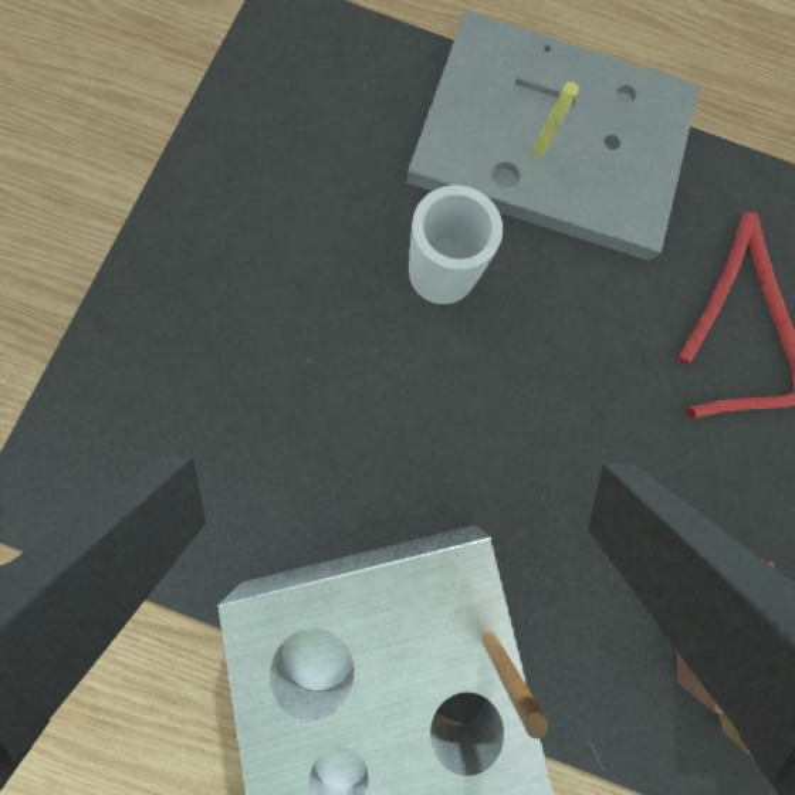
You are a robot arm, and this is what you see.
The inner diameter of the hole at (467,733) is 0.029m.
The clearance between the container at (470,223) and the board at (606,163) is 0.026m.
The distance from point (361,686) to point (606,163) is 0.279m.
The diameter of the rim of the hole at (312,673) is 0.033m.
